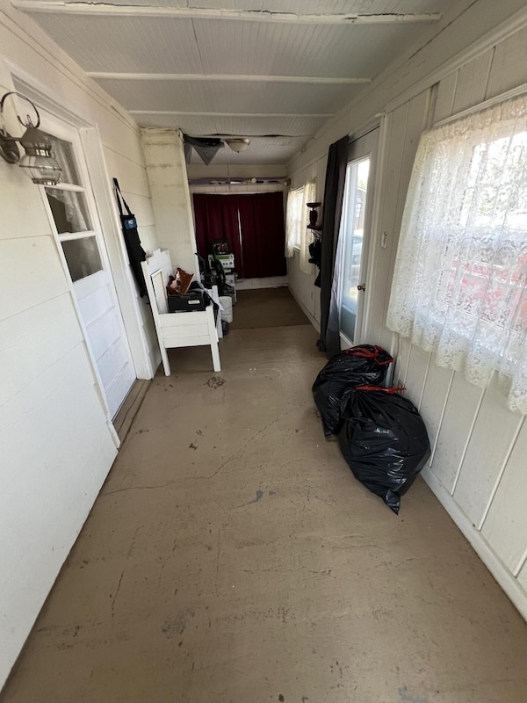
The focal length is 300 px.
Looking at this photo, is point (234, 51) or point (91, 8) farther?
point (234, 51)

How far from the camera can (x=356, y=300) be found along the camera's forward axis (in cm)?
280

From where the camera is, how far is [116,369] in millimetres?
2506

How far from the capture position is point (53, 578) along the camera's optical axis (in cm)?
130

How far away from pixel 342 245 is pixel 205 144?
228 centimetres

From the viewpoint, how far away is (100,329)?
228 cm

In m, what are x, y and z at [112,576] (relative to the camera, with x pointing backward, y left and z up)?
(-1.32, 0.66, -0.98)

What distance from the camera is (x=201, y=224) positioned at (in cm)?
600

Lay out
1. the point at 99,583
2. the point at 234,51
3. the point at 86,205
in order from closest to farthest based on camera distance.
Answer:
1. the point at 99,583
2. the point at 234,51
3. the point at 86,205

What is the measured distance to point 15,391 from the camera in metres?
1.20

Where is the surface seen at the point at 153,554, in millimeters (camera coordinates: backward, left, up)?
(-1404, 508, -936)

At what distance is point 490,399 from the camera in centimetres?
124

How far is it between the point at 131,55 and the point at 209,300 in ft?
5.63

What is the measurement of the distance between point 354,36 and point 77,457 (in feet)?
8.57

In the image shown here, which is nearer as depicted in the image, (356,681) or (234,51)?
(356,681)

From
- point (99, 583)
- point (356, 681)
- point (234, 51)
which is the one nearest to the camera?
point (356, 681)

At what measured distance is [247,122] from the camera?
122 inches

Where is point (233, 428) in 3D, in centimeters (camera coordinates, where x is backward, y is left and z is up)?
(-221, 22, -56)

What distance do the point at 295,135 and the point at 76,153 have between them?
8.34 feet

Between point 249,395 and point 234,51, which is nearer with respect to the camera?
point 234,51

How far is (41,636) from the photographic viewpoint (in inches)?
44.8

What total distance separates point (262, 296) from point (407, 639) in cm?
521

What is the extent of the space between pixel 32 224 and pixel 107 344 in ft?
3.68
